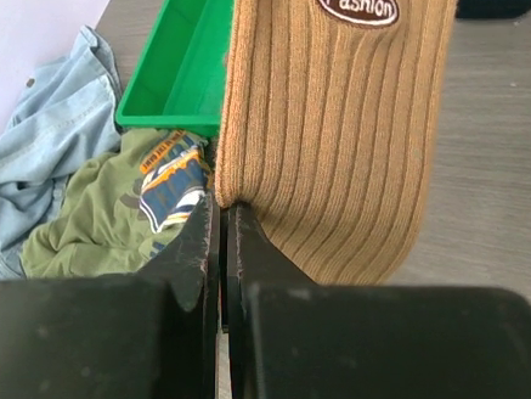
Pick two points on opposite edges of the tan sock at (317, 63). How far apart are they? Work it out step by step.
Physical size ≈ 6.4 cm
Opposite edges: (229, 53), (442, 78)
Size in the image = √((442 − 229)² + (78 − 53)²) = 214 px
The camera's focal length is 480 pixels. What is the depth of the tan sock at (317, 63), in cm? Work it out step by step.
Distance from the camera = focal length × physical size / size in the image = 480 × 6.4 / 214 = 14.4 cm
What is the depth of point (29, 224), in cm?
63.9
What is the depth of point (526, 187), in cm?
35.6
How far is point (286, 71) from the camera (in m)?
0.13
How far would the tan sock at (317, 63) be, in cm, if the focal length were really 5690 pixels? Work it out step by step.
Distance from the camera = focal length × physical size / size in the image = 5690 × 6.4 / 214 = 170.2 cm
